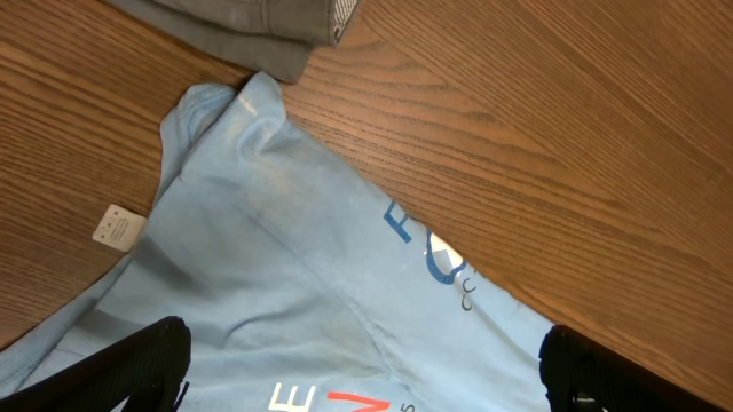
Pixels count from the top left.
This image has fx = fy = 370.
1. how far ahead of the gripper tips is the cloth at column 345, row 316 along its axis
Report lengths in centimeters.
15.9 cm.
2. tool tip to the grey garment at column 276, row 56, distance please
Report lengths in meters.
Looks like 0.194 m.
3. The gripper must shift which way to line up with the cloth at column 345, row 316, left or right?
left
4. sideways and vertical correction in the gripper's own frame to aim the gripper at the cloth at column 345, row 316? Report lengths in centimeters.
Shift 1.8 cm left and 13.8 cm down.
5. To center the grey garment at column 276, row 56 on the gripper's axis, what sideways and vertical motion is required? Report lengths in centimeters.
It's 5.6 cm left and 5.5 cm up.
